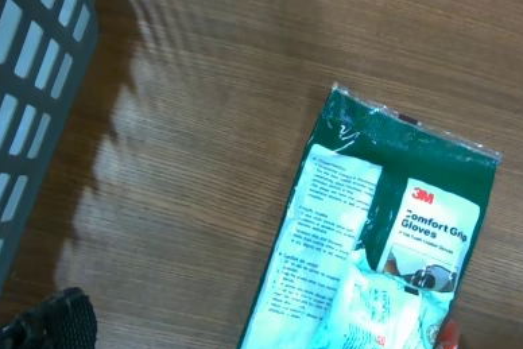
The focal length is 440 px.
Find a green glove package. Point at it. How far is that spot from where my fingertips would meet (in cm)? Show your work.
Where the fingertips would meet: at (319, 311), depth ≈ 9.5 cm
Green glove package: at (390, 197), depth ≈ 30.1 cm
Ahead = object depth - fingertip depth = 30.1 - 9.5 = 20.6 cm
Right of the fingertips ≈ 4.7 cm
Down from the fingertips ≈ -0.6 cm
Total distance = sqrt(ahead^2 + right^2 + down^2) = sqrt(20.6^2 + 4.7^2 + (-0.6)^2) = 21.1 cm
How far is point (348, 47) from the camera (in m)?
0.33
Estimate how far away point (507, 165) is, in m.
0.33
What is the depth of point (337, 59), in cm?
32.6
